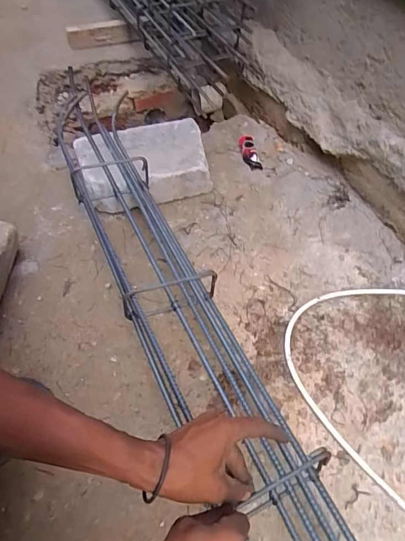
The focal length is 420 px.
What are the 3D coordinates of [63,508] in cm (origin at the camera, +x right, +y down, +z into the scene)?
(-18.5, 31.5, 58.1)

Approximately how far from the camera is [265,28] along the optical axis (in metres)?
1.14

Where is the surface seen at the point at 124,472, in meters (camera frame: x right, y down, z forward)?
(-0.067, 0.175, 0.377)

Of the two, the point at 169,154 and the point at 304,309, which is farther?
the point at 169,154

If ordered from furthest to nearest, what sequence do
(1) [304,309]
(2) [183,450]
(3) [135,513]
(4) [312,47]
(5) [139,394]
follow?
(4) [312,47], (1) [304,309], (5) [139,394], (3) [135,513], (2) [183,450]

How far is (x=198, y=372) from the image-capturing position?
69.6 cm

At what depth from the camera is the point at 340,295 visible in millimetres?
802

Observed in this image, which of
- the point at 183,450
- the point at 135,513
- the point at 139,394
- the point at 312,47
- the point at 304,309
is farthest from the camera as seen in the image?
the point at 312,47

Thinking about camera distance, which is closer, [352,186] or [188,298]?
[188,298]

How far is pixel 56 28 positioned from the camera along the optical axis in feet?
5.23

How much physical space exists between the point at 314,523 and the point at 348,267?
0.48 metres

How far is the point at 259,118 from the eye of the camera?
1.22m

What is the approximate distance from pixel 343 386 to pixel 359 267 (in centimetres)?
25.4

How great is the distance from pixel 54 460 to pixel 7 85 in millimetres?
1329

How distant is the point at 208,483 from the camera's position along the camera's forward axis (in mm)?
387

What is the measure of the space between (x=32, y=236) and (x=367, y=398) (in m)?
0.71

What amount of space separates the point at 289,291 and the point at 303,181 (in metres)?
0.33

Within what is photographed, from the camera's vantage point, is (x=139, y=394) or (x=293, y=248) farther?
(x=293, y=248)

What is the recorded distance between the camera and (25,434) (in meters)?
0.37

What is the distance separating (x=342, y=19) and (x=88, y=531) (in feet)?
3.37

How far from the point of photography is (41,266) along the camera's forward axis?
0.83 m

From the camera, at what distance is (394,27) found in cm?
75.7

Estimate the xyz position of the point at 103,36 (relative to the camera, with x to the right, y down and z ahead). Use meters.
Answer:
(-0.361, -0.851, 1.506)
